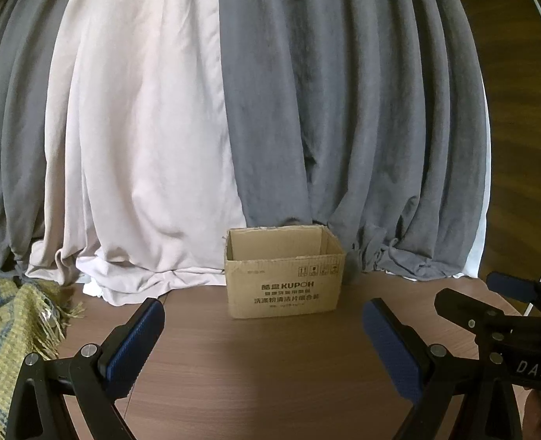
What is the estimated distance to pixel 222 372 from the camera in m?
0.346

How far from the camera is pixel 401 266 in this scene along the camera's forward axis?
613mm

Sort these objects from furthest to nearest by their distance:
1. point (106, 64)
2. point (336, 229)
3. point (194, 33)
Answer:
point (336, 229) > point (194, 33) > point (106, 64)

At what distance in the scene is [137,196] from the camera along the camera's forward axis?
492 mm

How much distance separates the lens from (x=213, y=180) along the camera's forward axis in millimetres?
481

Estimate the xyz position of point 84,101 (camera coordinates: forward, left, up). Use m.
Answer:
(0.319, 0.356, 0.236)

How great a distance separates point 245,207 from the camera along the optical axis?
588 mm

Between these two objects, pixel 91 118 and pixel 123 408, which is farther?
pixel 91 118

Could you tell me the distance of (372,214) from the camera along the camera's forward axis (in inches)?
23.39

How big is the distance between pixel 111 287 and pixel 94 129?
0.388 meters

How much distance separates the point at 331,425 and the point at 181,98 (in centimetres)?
60.0

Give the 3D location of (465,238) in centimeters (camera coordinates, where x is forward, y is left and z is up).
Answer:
(51.0, -54.8, -4.5)

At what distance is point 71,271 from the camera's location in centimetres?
51.9

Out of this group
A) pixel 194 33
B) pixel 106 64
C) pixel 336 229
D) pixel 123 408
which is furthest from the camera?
pixel 336 229

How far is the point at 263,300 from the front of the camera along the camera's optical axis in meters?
0.463

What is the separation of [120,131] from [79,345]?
47.1cm

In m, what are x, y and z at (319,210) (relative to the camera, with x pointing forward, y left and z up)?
(0.558, -0.114, 0.023)

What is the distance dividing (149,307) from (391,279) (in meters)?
0.656

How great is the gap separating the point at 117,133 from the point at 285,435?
1.989 ft

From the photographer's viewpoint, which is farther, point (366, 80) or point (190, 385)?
point (366, 80)

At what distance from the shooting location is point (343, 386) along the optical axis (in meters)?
0.312

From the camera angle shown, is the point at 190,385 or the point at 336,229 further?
the point at 336,229

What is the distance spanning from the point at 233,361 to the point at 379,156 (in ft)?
1.837
